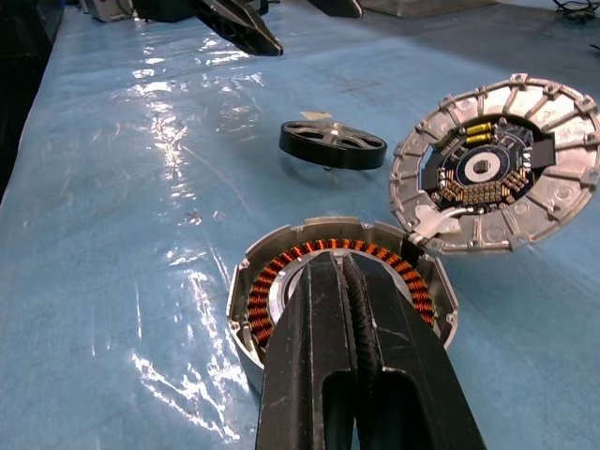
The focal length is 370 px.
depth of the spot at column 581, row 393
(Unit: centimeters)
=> approx. 14.9 cm
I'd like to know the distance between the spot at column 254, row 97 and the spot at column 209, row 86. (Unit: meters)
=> approx. 0.078 m
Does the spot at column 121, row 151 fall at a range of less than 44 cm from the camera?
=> yep
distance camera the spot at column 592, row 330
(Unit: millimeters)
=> approx. 171 mm
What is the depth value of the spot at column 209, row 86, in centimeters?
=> approx. 47.3 cm
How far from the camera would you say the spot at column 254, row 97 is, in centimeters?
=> approx. 43.5 cm
